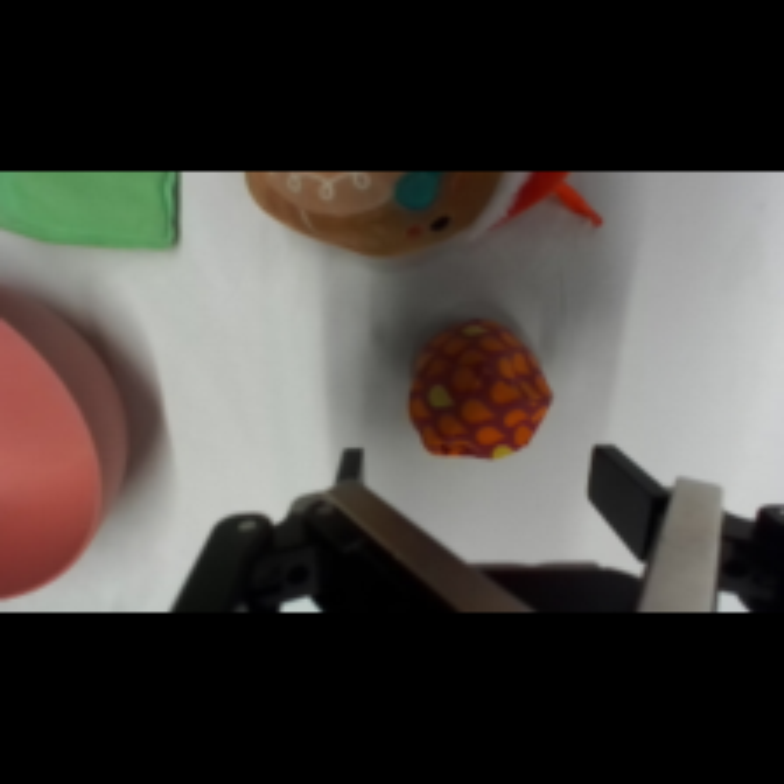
1. Which is closer to where the photo was taken from, the brown speckled toy or the pink-red bowl?
the brown speckled toy
2. How wide is the red ball from the gripper's point of view?
2.4 in
3. Can you tell me which is farther away, the white table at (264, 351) or the red ball?
the white table
